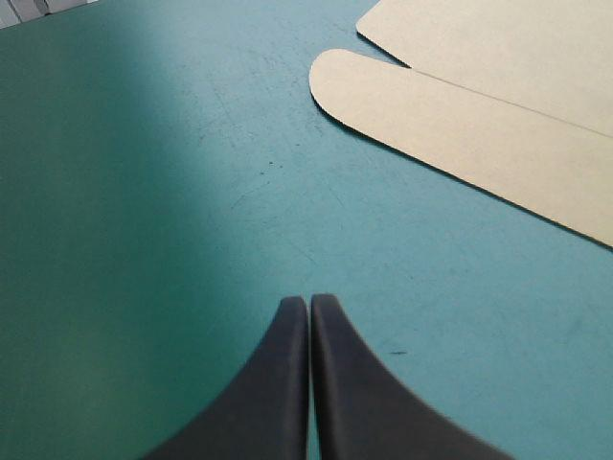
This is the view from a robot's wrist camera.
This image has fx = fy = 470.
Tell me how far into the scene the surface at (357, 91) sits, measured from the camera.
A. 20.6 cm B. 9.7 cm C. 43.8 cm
C
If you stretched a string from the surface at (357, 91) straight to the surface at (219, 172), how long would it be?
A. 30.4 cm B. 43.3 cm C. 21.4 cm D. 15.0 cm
D
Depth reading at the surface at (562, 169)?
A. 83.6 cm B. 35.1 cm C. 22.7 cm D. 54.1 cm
B
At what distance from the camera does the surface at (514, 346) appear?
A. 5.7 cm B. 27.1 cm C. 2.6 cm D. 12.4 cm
B
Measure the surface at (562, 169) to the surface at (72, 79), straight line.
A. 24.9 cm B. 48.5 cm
B
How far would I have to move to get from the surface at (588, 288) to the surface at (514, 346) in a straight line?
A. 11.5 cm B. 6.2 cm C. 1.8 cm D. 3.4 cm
B
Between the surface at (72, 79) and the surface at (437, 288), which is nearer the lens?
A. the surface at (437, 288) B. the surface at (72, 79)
A
